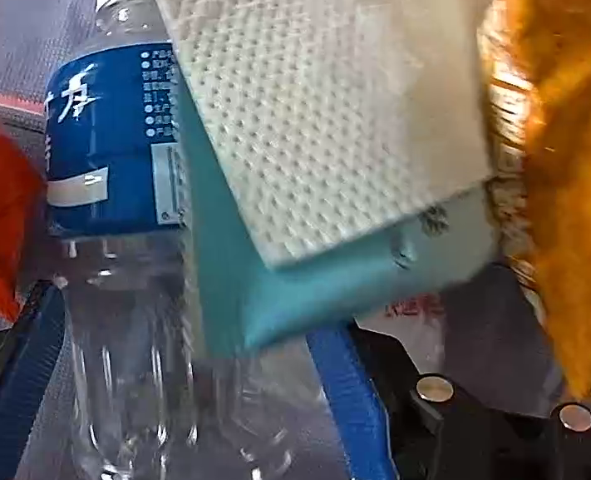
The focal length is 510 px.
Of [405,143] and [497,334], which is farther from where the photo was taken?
[497,334]

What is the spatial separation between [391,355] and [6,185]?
0.309ft

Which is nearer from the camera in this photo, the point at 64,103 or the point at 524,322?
the point at 64,103

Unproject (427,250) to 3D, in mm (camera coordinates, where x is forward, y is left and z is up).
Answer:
(106, -28, -3)

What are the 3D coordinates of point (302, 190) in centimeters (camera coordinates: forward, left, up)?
(9.4, -0.1, 0.9)

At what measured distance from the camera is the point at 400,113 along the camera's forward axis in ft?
0.332

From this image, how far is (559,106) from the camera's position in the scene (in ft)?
0.327

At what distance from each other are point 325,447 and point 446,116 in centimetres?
12.5

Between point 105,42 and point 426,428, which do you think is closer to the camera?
point 426,428

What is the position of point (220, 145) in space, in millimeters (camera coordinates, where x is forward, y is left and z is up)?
(92, 14, 17)

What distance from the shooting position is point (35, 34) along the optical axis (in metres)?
0.164

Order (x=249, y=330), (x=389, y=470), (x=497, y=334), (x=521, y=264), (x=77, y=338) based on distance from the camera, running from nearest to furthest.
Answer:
(x=389, y=470) < (x=249, y=330) < (x=521, y=264) < (x=77, y=338) < (x=497, y=334)

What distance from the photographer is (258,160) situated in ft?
0.305

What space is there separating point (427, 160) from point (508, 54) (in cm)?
3.1

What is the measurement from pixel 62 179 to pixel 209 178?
0.124ft

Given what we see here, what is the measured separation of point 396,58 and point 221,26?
0.123 ft

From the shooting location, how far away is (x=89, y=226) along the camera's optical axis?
4.24 inches

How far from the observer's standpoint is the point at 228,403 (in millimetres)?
167

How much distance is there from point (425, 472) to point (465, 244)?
0.056m

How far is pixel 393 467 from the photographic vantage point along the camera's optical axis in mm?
73

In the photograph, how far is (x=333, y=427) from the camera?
0.177 metres

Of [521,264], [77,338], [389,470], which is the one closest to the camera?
[389,470]

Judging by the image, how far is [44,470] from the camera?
16.7 centimetres
